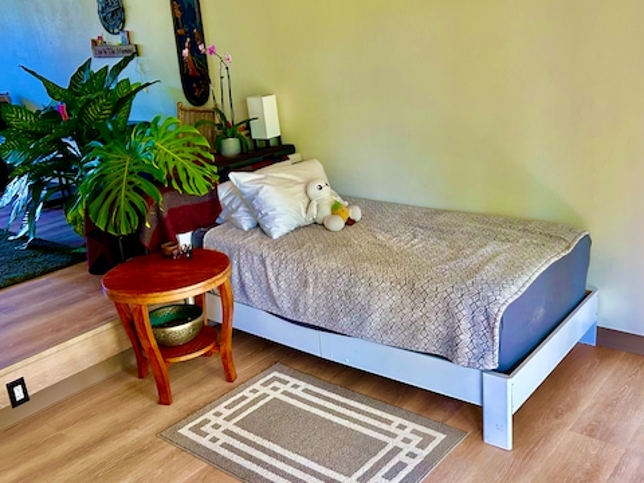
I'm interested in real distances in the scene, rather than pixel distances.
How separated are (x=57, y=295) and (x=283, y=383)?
1450 millimetres

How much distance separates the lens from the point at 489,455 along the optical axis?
6.81 ft

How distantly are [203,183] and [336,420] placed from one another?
128 cm

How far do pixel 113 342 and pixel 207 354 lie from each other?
43 centimetres

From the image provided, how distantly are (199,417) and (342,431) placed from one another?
0.59 m

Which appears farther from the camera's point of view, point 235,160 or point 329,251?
point 235,160

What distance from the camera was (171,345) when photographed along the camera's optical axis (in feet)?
8.60

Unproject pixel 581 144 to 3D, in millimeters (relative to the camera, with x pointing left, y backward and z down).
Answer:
(-1112, -2552, -416)

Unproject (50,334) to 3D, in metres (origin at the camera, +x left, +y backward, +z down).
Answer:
(1.24, -2.79, 0.42)

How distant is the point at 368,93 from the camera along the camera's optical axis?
320 cm

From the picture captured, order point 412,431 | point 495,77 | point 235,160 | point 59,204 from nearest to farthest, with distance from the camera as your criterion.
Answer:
point 412,431 < point 495,77 < point 235,160 < point 59,204

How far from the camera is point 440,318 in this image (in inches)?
83.5

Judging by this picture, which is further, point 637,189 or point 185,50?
point 185,50

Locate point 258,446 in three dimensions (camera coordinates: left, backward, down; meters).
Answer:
(0.23, -2.22, 0.75)

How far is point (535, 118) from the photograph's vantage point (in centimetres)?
265

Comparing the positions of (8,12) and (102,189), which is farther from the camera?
(8,12)

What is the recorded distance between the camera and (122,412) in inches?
99.6

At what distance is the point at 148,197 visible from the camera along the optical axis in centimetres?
298

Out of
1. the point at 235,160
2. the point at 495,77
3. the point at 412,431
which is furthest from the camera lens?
the point at 235,160

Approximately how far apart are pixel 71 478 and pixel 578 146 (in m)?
2.37

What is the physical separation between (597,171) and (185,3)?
270 cm

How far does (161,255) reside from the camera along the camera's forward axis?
8.86 ft

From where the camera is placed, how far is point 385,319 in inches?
89.5
